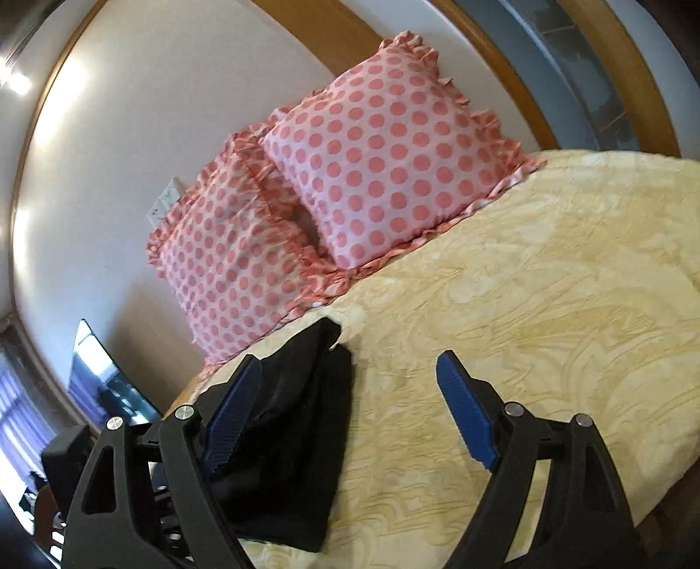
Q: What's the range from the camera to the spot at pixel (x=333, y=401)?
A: Its depth is about 224 millimetres.
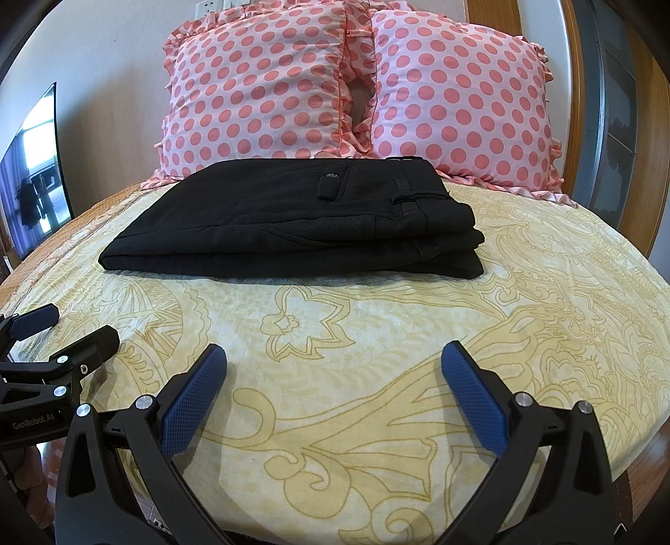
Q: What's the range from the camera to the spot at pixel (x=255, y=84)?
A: Its depth is about 384 millimetres.
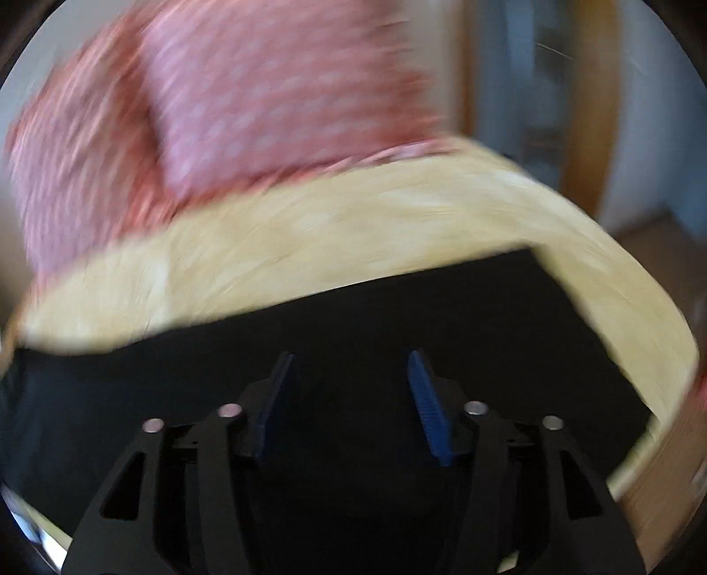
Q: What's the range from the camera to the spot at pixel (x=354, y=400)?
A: Its depth is about 139 millimetres.
